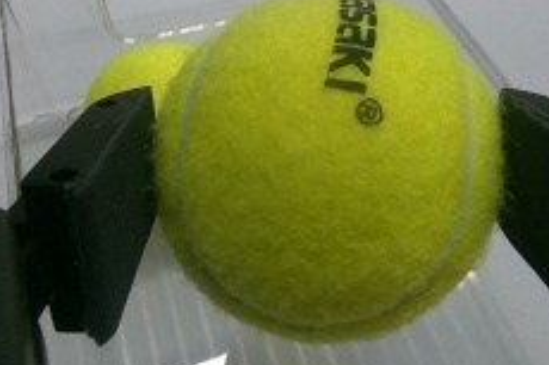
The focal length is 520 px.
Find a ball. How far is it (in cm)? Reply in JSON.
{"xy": [328, 163], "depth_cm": 8.6}
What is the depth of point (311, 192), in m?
0.09
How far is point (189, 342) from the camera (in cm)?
19.0
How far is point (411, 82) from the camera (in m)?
0.09
